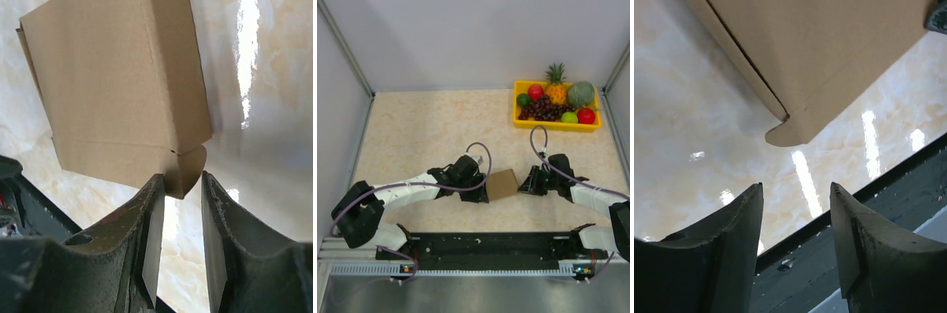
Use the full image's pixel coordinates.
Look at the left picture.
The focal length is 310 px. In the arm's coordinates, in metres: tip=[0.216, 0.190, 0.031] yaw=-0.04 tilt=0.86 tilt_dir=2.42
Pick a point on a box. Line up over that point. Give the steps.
Box: at (112, 72)
Going straight down, the gripper lands at: (182, 180)
Error right in the picture: about -0.038 m
Error up in the picture: about 0.048 m
Picture right, in the arm's axes = (cos(yaw), sin(yaw)) = (cos(-0.04), sin(-0.04)) = (0.999, -0.040)
Picture up, in the arm's axes = (-sin(yaw), cos(yaw)) = (0.040, 0.999)
Move = error right * picture right + error up * picture up = -0.038 * (0.999, -0.040) + 0.048 * (0.040, 0.999) = (-0.036, 0.049) m
New position = tip + move = (0.216, 0.190) + (-0.036, 0.049) = (0.180, 0.239) m
Length of the move = sqrt((-0.036)^2 + 0.049^2) = 0.061 m
Lined up before the move (within 0.02 m)? 0.061 >= 0.02, so no
